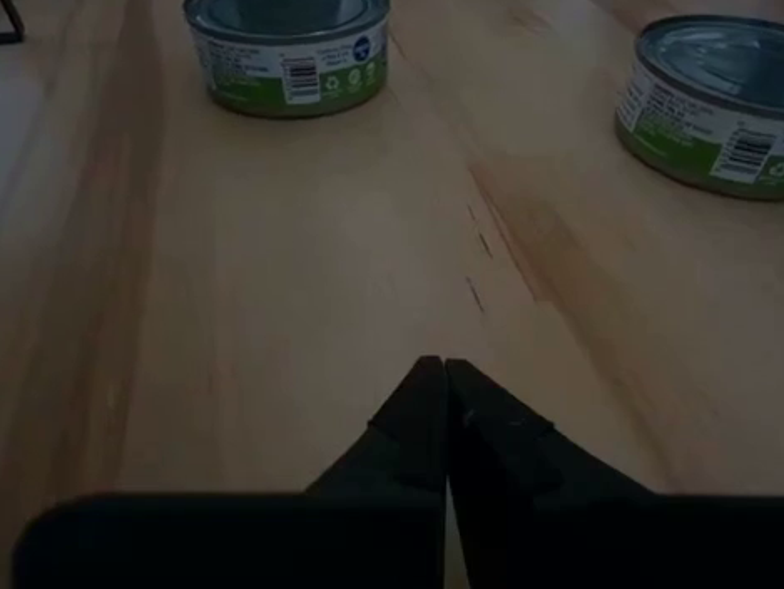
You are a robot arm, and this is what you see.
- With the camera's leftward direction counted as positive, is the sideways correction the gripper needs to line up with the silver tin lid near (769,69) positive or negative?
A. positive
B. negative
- B
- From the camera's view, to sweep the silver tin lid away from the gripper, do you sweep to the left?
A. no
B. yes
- A
